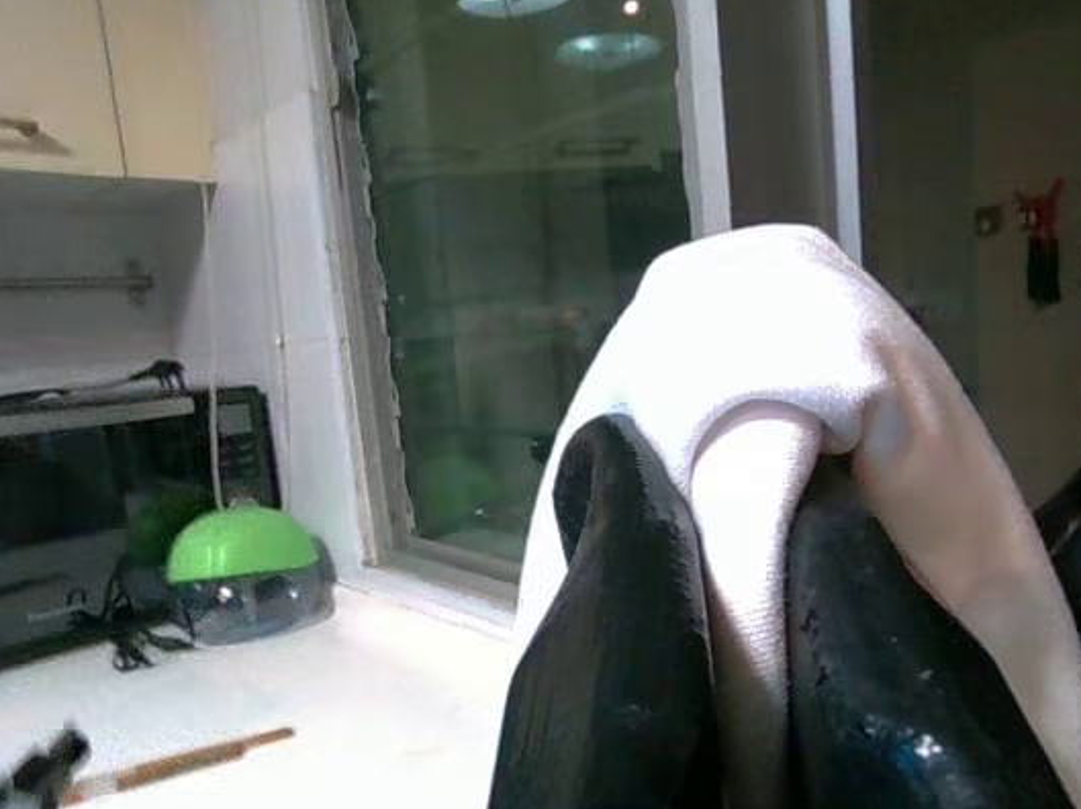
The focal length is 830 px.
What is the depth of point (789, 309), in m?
0.09
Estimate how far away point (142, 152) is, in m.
1.22
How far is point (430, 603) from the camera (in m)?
0.94
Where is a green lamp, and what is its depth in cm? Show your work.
Location: (246, 558)
Opposite edges: (228, 510), (261, 636)
Apparent size = sqrt((261 - 228)^2 + (636 - 510)^2) = 130 px
Real size: about 16.1 cm
Distance from the camera = focal length * real size / apparent size = 830 * 16.1 / 130 = 102.8 cm
